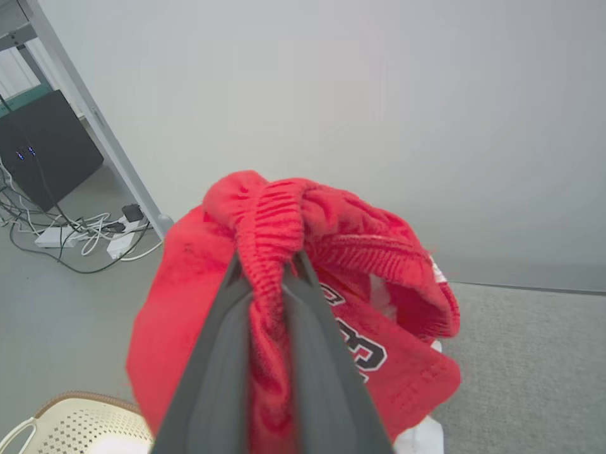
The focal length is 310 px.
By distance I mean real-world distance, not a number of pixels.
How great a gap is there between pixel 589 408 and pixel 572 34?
0.362 metres

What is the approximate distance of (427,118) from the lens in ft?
1.358

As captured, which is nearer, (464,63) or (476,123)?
(464,63)

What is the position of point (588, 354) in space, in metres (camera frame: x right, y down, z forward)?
(0.205, 0.091, 0.229)

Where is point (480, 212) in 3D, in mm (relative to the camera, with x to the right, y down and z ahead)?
(273, -22, 494)

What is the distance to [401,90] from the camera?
395 mm

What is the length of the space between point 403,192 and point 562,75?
9.02 inches

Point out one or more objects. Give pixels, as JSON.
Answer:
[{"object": "garment", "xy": [379, 251]}]

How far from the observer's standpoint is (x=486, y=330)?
0.851 feet

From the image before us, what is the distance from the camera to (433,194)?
0.489m

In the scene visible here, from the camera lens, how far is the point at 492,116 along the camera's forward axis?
0.398 metres

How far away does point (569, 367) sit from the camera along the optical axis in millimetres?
225

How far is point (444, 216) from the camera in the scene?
513 mm

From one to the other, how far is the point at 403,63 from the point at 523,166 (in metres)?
0.221

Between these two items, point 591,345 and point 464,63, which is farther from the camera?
point 464,63

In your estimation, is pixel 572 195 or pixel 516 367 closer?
pixel 516 367

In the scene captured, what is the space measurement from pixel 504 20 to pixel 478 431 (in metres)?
0.389

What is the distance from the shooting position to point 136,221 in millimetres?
1169
